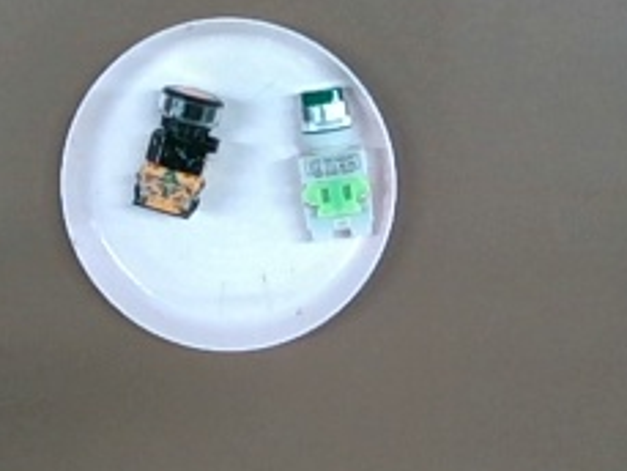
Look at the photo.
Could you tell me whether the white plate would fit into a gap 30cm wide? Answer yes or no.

Yes

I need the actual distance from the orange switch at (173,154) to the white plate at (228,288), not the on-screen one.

8.7cm

